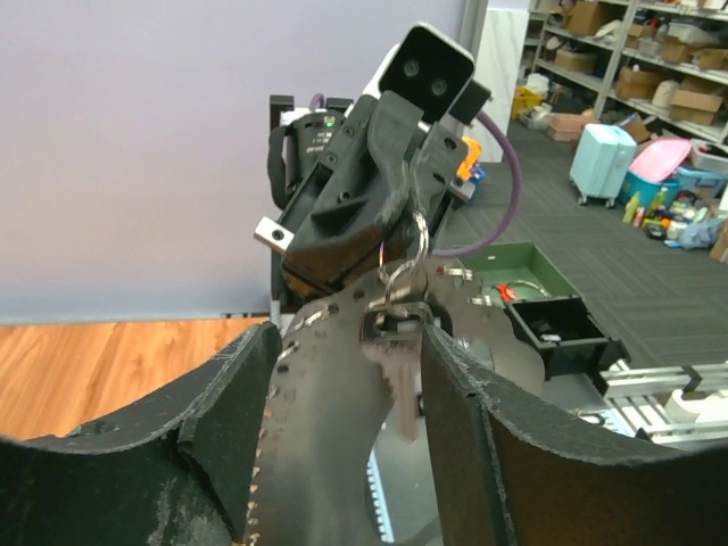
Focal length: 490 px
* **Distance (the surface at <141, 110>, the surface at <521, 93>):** 5.3 m
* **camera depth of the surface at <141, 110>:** 0.7 m
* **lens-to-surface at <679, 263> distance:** 3.0 m
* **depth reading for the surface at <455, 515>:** 0.1 m
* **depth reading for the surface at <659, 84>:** 4.4 m
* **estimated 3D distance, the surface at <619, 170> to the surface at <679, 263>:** 0.8 m
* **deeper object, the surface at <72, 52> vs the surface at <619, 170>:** the surface at <619, 170>
